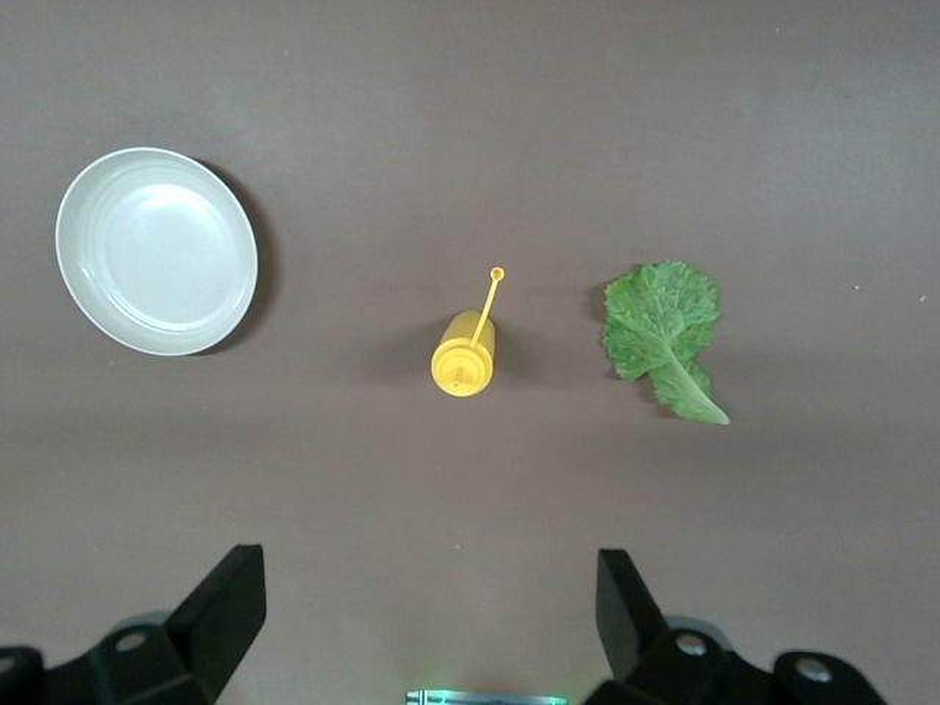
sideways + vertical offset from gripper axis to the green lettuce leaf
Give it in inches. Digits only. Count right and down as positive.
[+7.7, -2.1]
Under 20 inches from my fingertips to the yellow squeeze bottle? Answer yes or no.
yes
